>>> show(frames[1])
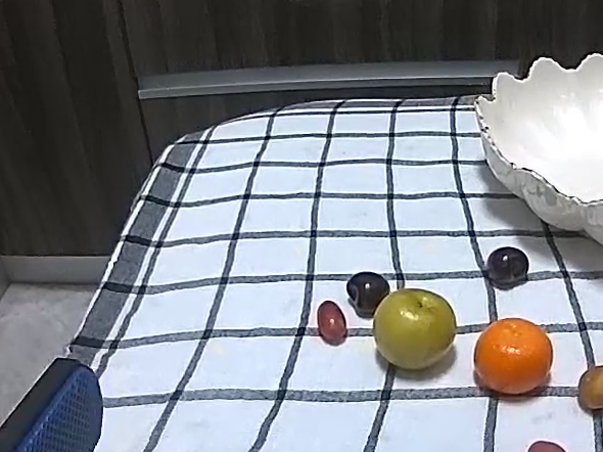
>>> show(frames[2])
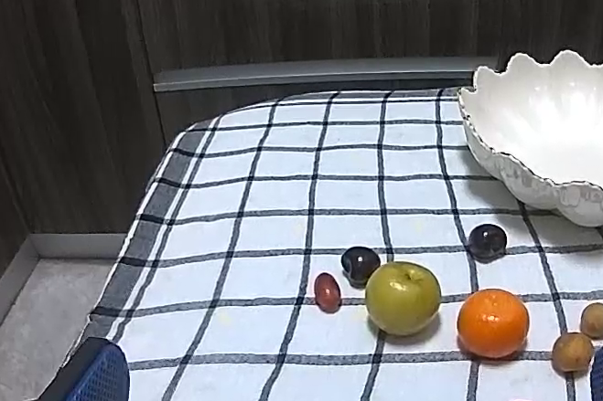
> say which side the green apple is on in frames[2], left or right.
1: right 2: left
1
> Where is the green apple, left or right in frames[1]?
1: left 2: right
2
